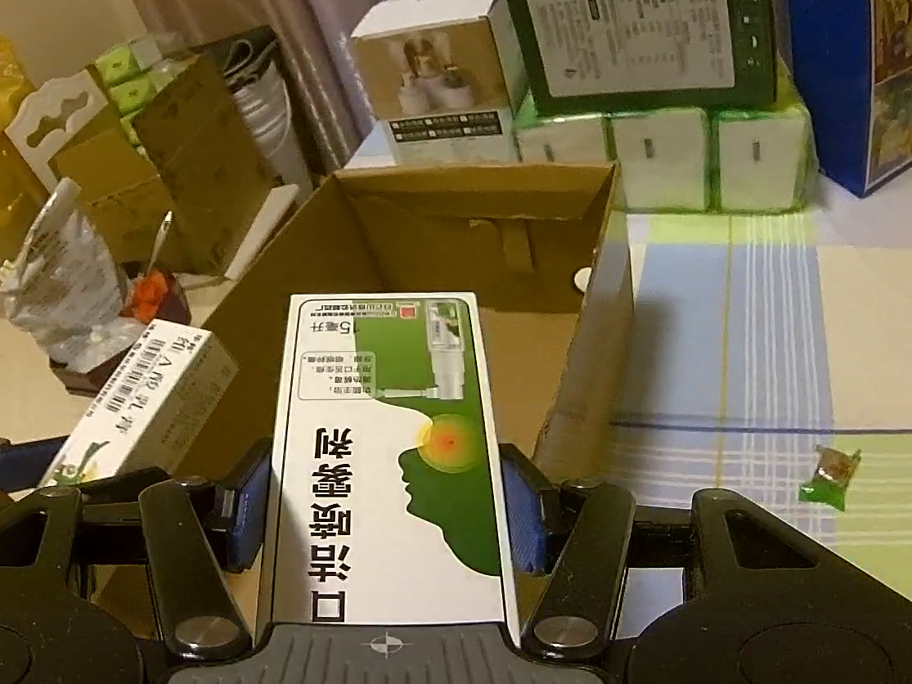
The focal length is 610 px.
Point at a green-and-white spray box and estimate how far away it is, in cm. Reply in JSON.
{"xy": [392, 446], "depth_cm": 13.0}
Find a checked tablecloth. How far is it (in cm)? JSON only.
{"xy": [795, 332], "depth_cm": 35.6}
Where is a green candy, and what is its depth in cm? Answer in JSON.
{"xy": [829, 475], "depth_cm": 27.7}
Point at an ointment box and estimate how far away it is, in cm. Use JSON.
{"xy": [150, 395], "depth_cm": 22.7}
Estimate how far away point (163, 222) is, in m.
1.169
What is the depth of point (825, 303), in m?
0.360
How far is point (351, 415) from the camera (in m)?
0.136
